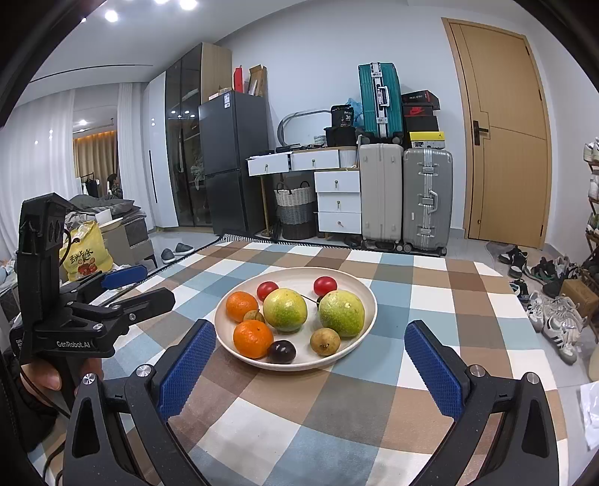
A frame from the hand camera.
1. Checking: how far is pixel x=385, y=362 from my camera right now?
Around 20.8 cm.
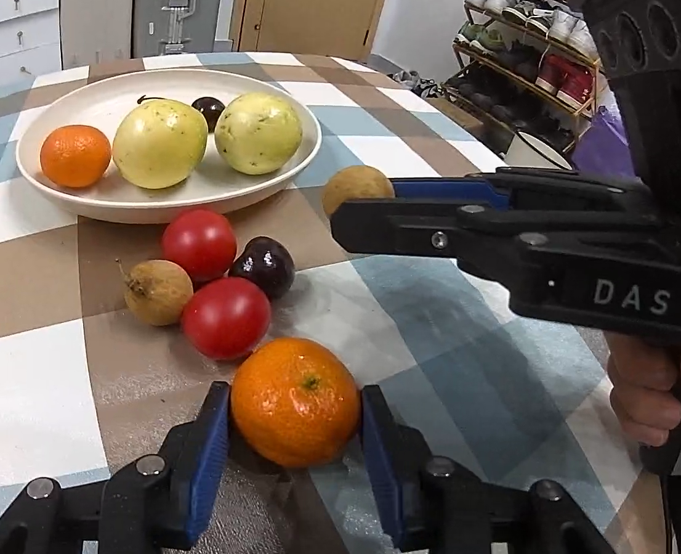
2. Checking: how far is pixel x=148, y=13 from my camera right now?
Around 107.3 cm.
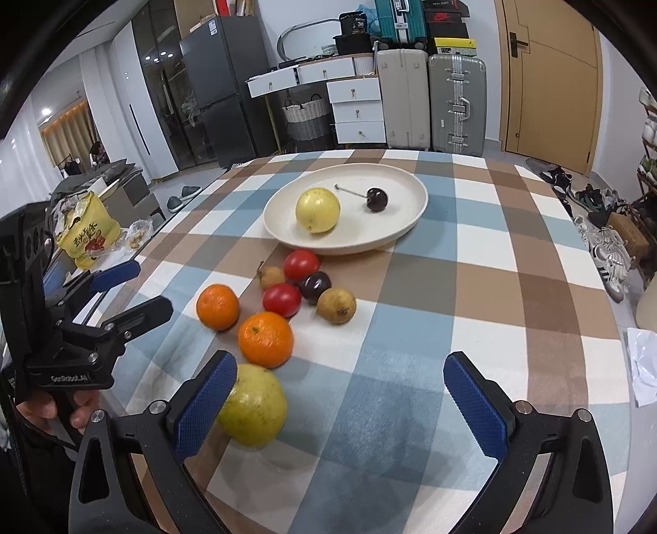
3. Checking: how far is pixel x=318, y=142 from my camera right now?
Around 167.0 cm.
